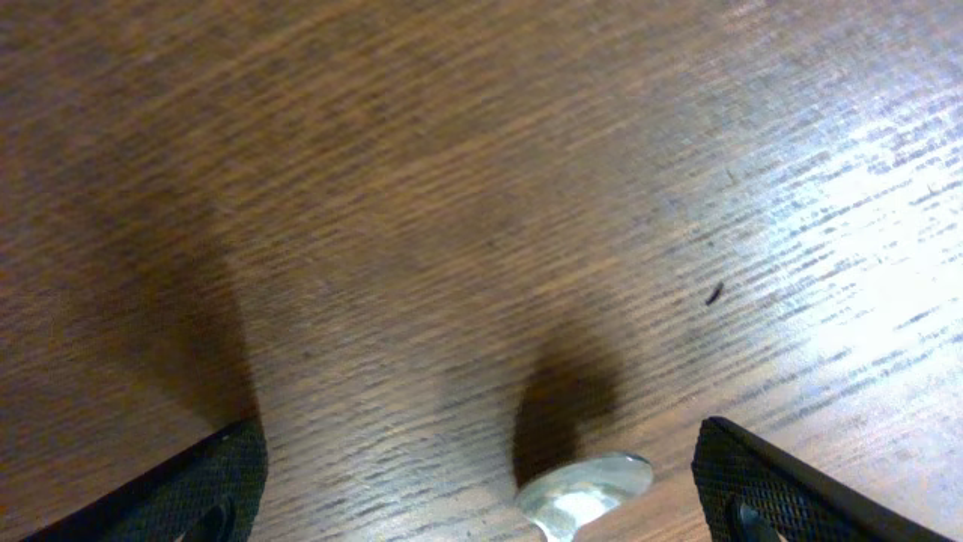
Q1. What's the spacing between the jaw tips and the metal spoon at (x=587, y=488)? No need to be exact.
A1. 0.03 meters

